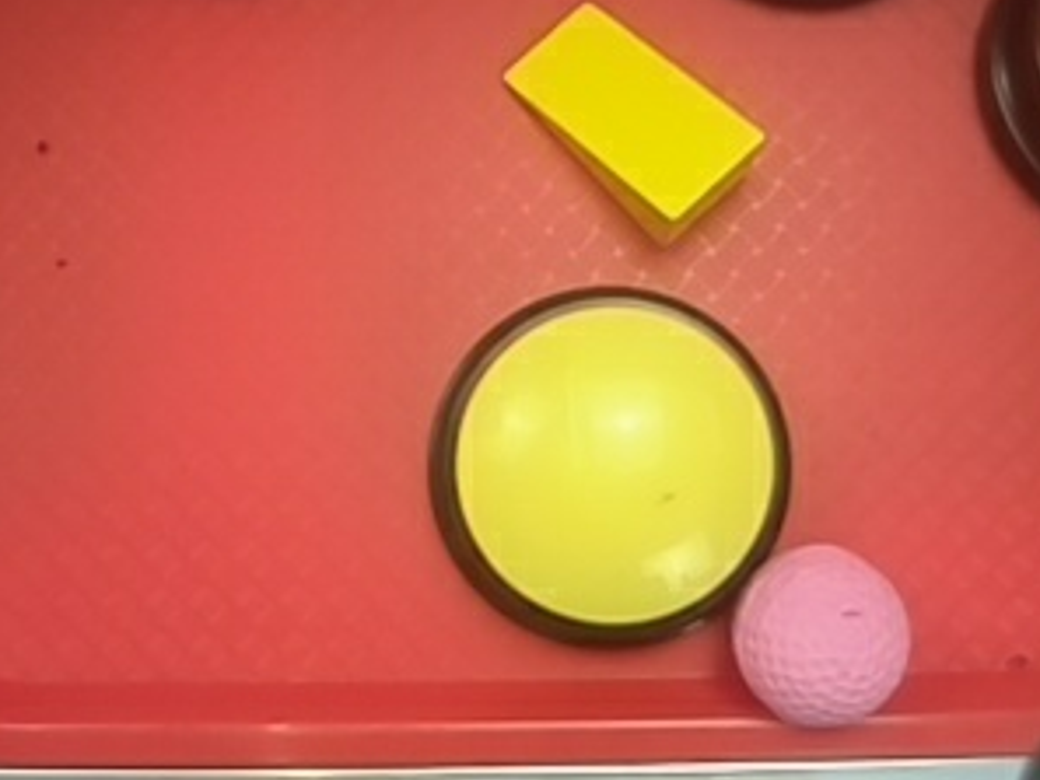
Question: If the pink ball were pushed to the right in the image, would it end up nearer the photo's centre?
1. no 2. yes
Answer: 1

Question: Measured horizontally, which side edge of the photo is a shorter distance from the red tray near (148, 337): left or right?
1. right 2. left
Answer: 2

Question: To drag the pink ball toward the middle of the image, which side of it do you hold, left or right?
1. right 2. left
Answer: 2

